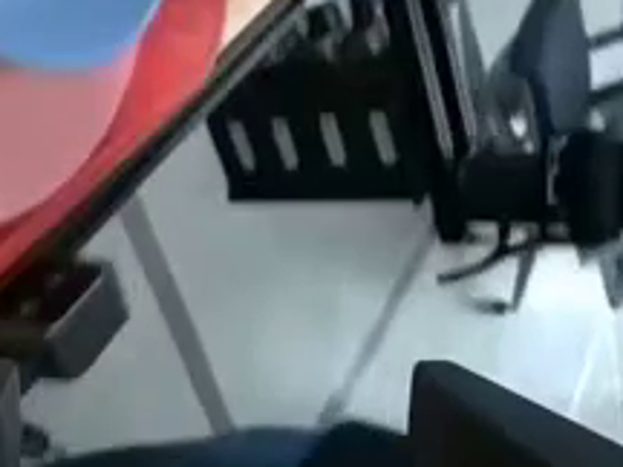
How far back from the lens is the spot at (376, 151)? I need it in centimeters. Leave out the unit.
75.6
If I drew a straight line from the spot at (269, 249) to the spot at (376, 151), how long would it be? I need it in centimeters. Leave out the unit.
110.2
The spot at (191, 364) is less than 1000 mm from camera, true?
no
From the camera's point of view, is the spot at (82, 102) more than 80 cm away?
no
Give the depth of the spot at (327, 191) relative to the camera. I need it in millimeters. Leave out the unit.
794
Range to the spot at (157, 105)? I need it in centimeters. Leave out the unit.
44.4
